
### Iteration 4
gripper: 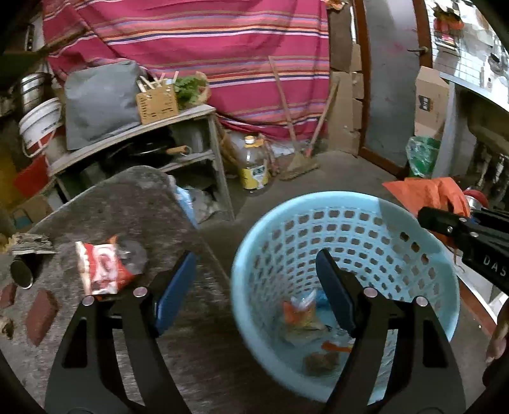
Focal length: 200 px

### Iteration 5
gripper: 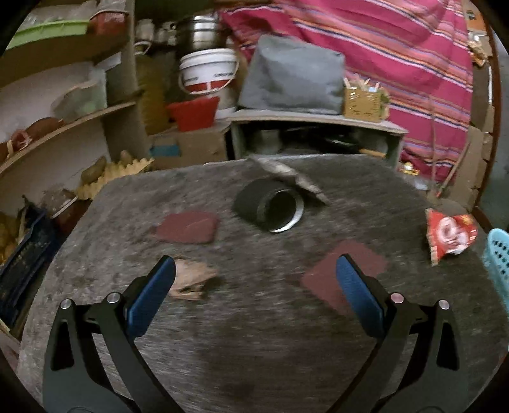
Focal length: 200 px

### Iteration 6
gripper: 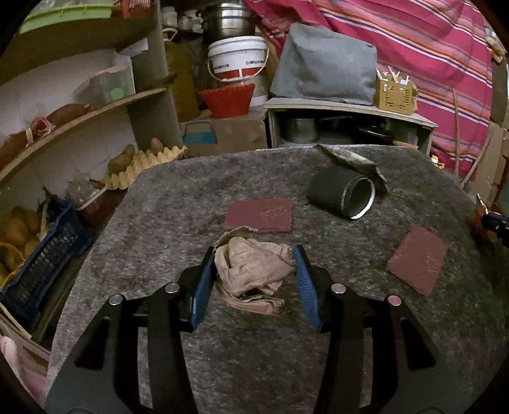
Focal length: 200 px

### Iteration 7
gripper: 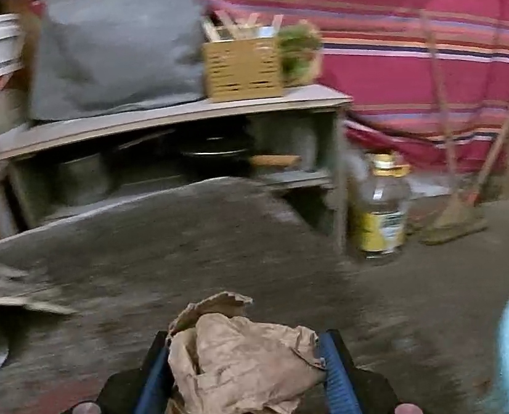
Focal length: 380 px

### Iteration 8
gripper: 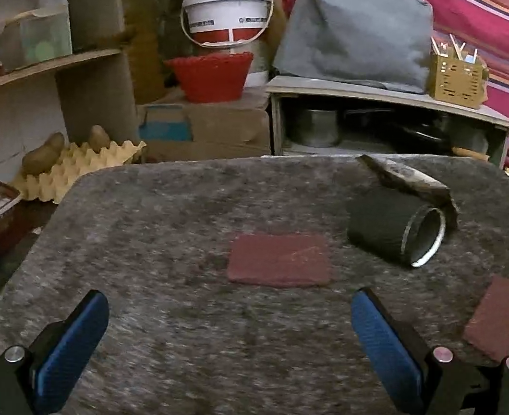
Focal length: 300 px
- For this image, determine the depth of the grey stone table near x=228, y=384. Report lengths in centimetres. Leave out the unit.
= 16
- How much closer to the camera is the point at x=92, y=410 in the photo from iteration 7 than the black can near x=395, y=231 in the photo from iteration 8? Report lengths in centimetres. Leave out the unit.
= 17
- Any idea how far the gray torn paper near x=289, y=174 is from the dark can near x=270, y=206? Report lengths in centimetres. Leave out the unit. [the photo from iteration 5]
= 5
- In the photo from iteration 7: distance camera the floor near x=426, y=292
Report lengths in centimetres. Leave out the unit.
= 102
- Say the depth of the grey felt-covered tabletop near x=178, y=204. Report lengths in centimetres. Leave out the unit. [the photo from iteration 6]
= 31
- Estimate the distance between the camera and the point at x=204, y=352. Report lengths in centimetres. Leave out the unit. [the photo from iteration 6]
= 13
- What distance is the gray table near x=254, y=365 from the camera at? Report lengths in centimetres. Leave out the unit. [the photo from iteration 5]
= 12
